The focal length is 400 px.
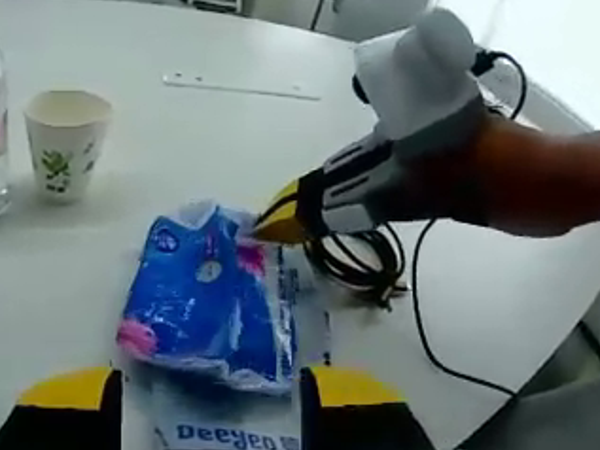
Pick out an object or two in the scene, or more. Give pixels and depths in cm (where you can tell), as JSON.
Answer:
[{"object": "white Deeyeo wrapper", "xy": [229, 437], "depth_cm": 19.1}, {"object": "paper cup", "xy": [67, 142], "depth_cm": 25.5}, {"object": "black cable", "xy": [360, 258]}, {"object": "thin white strip", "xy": [239, 87], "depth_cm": 62.3}, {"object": "blue tissue pack", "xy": [205, 299], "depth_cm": 24.9}]

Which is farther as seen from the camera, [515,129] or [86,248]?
[86,248]

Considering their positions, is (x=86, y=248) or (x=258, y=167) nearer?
(x=86, y=248)

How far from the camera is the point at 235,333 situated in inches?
9.36

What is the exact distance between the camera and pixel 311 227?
269 mm

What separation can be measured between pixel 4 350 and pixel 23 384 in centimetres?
2.7

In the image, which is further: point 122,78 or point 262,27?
point 262,27

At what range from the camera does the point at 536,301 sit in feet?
1.526

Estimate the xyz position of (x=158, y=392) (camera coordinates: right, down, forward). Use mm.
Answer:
(-78, 99, 207)

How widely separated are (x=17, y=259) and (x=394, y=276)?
12.47 inches

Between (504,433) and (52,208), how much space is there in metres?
0.437

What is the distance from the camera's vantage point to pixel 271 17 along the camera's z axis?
10.646ft

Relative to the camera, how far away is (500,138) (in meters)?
0.211

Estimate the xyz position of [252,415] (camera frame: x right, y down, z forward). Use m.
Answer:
(-0.023, 0.111, 0.215)

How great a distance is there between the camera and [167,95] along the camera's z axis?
0.515 m

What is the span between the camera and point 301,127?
58.2cm

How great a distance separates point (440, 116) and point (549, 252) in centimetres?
55.9

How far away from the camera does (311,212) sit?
0.883 feet
